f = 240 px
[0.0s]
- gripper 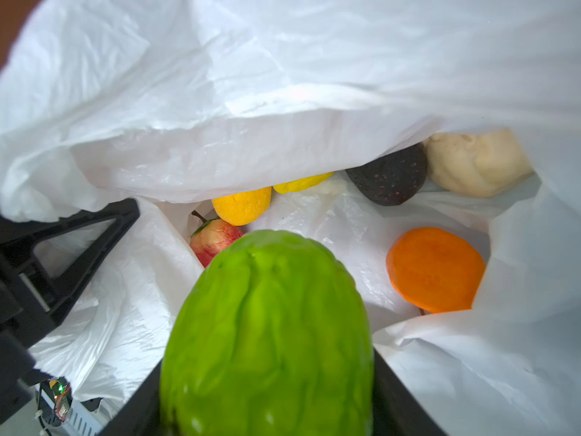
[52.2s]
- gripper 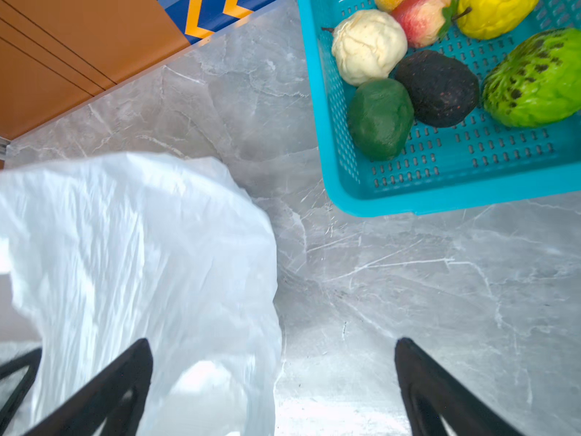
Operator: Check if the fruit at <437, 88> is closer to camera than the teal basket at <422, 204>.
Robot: no
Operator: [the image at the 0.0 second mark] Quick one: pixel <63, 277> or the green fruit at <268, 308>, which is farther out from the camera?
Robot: pixel <63, 277>
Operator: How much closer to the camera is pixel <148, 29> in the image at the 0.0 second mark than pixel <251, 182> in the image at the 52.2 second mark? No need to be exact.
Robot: 296mm
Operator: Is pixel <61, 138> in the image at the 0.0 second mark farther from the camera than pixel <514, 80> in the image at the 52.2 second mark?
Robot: no
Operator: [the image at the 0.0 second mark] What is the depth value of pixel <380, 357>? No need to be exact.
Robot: approx. 84mm
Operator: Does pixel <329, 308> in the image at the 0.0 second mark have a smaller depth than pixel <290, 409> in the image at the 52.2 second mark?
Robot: yes
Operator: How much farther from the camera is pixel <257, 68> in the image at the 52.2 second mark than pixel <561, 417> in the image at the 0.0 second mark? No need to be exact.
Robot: 197mm
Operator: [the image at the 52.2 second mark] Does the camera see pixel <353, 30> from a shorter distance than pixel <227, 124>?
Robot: yes
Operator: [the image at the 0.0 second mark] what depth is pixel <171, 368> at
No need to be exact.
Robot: approx. 64mm
